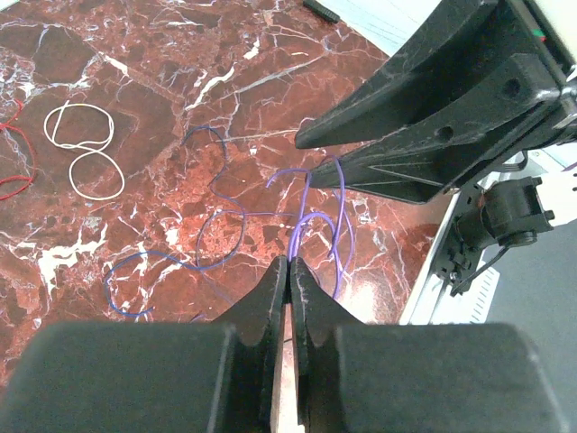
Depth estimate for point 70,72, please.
about 47.6 centimeters
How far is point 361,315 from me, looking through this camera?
about 48.7 centimeters
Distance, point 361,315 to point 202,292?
about 21.8 centimeters
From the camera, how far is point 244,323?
about 7.9 centimeters
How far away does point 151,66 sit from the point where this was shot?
about 51.6 centimeters
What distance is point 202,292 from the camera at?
about 43.5 centimeters
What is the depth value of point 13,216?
about 40.0 centimeters
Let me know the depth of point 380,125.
about 21.5 centimeters
